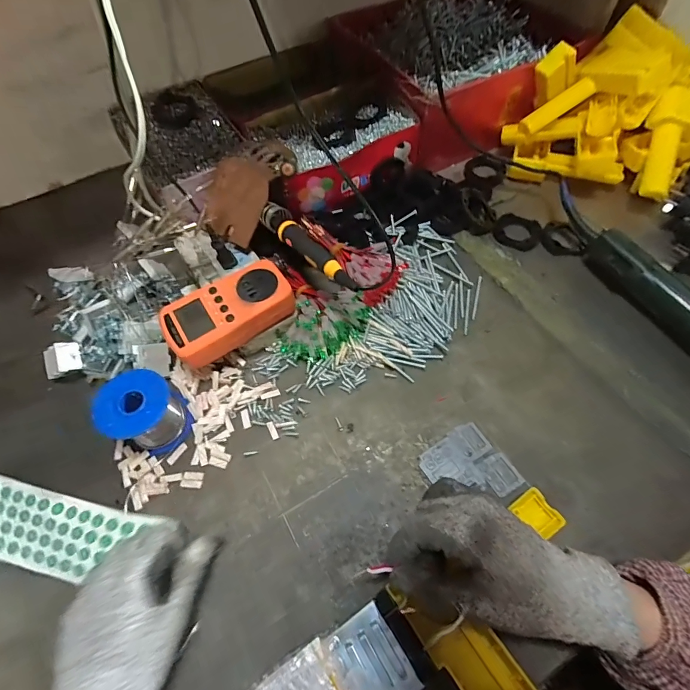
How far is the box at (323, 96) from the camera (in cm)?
53.4
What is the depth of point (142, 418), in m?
0.328
